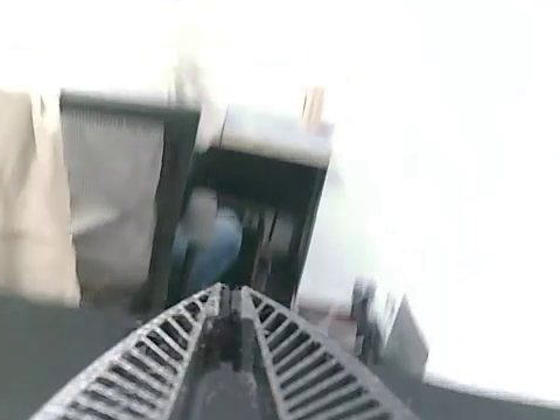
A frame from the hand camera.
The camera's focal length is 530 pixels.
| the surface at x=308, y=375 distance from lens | 0.1 m |
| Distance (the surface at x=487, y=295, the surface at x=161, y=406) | 1.1 m |
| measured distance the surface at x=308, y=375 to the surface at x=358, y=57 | 1.8 m |
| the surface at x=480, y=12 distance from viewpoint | 1.2 m |
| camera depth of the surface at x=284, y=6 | 1.8 m |
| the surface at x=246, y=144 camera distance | 1.9 m |
